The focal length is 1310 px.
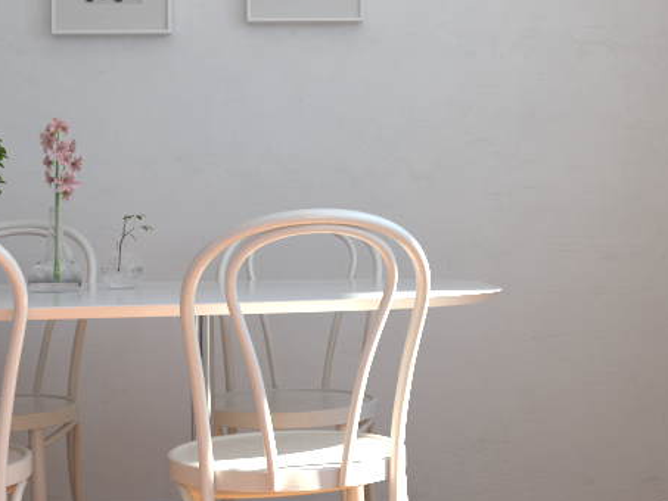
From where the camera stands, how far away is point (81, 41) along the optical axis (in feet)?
11.4

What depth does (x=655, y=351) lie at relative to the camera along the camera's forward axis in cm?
356

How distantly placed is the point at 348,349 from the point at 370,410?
72 centimetres

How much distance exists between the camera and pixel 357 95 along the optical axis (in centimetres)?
351

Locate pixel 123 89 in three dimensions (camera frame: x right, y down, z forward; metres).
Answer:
(-0.56, -0.43, 3.49)

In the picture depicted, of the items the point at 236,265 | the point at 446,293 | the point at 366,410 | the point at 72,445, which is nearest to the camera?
the point at 236,265

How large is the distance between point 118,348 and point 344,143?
0.81m

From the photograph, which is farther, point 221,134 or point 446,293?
point 221,134

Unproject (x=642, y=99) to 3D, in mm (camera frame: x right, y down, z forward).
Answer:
(846, -414, 3543)

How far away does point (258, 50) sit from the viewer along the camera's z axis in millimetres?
3500

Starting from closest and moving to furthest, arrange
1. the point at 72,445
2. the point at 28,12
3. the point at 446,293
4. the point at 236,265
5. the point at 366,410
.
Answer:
1. the point at 236,265
2. the point at 446,293
3. the point at 366,410
4. the point at 72,445
5. the point at 28,12

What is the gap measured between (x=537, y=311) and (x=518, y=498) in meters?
0.50

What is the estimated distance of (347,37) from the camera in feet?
11.5

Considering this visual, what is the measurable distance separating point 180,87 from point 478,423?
3.95 feet

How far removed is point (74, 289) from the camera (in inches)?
103

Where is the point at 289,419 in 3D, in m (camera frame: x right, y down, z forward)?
(-0.09, 0.34, 2.69)

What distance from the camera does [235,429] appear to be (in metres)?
3.05

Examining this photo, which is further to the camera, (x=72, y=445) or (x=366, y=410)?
(x=72, y=445)

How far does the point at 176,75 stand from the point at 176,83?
0.06ft

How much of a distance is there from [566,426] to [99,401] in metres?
1.25

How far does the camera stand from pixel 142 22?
3444mm

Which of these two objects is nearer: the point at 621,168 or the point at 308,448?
the point at 308,448

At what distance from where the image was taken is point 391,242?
3.52m
